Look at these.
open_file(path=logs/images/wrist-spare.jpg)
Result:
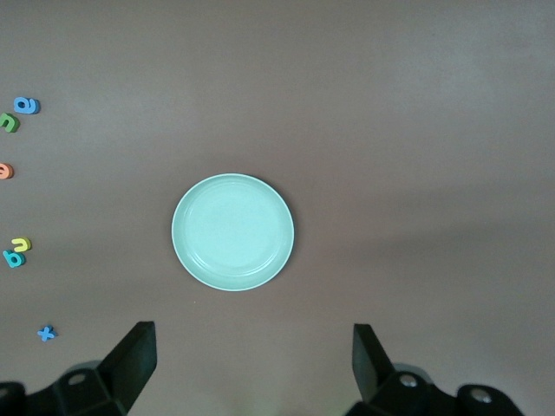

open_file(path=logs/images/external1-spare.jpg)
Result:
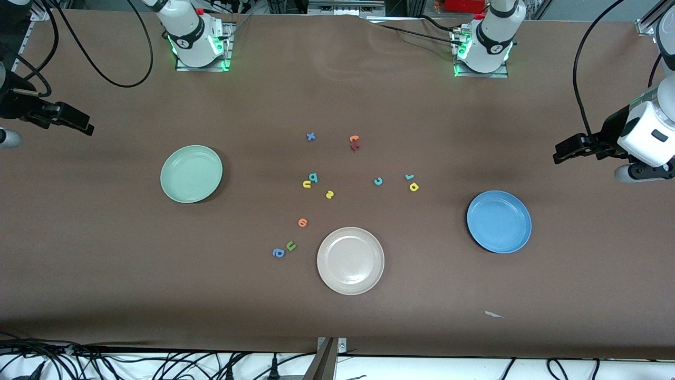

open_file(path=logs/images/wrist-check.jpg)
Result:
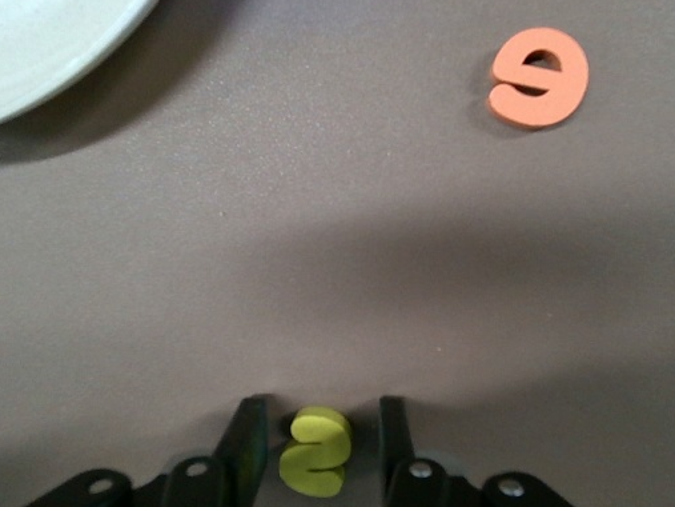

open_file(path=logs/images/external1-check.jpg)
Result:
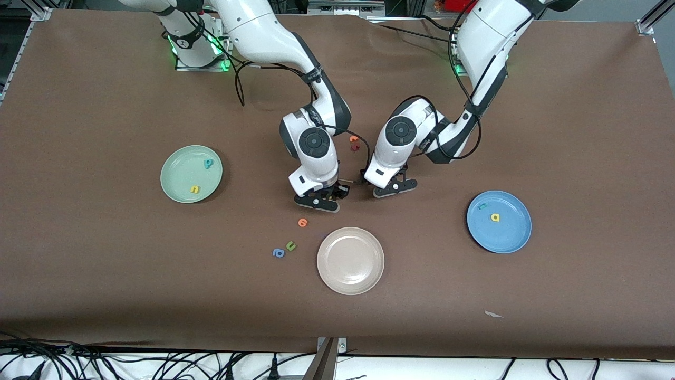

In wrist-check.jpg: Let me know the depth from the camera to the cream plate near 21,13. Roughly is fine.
15 cm
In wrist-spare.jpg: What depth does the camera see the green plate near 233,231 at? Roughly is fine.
57 cm
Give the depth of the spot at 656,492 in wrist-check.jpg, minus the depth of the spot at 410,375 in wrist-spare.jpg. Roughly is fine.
5 cm
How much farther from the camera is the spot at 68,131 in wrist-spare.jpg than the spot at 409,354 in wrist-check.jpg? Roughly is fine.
38 cm
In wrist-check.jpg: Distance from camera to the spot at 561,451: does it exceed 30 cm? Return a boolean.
false
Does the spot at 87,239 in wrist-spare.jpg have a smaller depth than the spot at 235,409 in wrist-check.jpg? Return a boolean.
false
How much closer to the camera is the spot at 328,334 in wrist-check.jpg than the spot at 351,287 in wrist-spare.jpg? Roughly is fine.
44 cm
